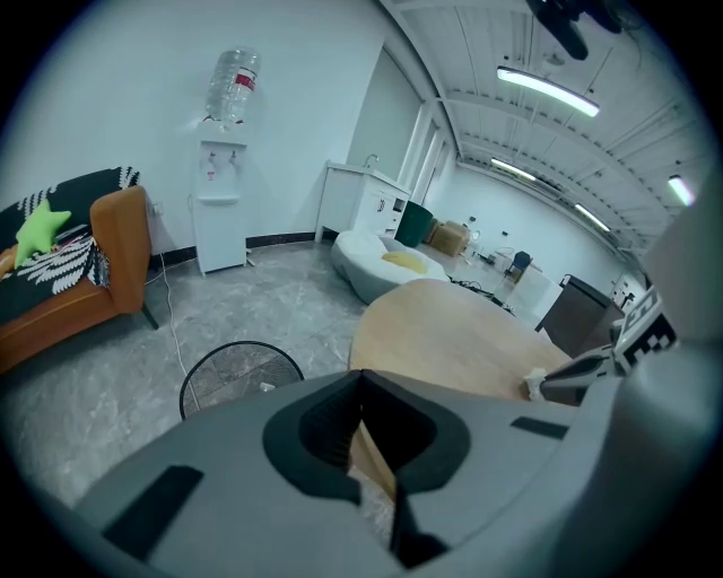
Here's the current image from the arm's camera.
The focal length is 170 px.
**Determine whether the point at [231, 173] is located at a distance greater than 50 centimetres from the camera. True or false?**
True

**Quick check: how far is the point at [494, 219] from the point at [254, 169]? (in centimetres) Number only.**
594.3

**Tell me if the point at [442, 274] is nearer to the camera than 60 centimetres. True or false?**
False

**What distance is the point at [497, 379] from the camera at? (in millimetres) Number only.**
165

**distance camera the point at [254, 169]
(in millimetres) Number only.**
928

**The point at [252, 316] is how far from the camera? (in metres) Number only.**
0.689

